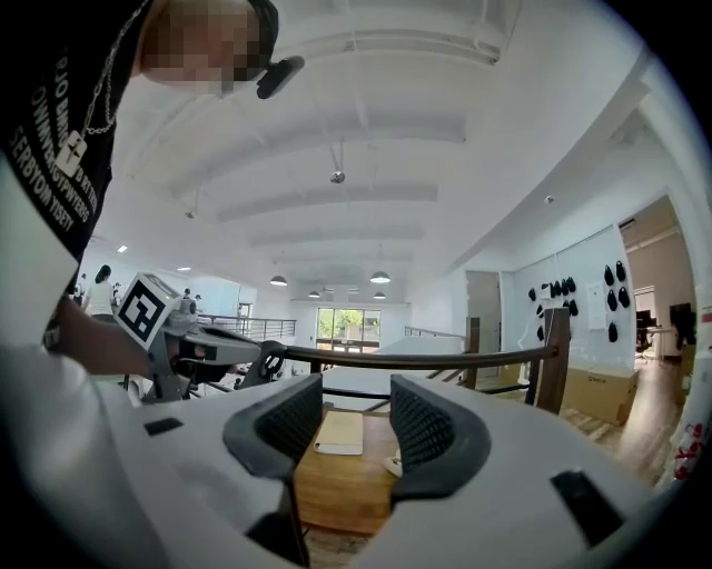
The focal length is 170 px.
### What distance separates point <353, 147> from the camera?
That's 207.3 cm.

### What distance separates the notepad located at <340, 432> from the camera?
That's 50.1 cm.

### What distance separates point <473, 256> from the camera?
That's 213.1 cm.

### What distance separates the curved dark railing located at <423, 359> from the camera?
That's 80.7 cm.

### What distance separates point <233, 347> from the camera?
That's 17.9 cm.

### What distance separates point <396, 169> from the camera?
That's 249.5 cm.

